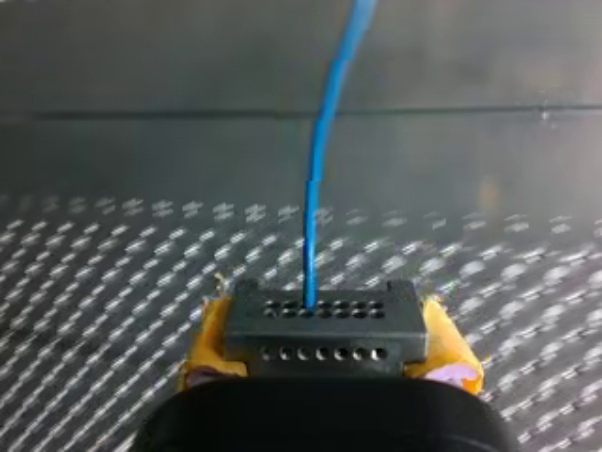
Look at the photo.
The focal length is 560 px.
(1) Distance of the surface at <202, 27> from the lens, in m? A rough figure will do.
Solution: I'd say 0.31 meters.
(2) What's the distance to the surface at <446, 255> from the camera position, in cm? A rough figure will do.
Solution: It's 29 centimeters away.
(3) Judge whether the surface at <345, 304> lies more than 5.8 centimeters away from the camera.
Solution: yes
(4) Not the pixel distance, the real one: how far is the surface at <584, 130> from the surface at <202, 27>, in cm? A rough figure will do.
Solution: ~20 centimeters
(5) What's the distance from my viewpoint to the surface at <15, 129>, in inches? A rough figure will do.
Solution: 14 inches.
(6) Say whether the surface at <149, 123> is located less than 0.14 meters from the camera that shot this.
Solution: no
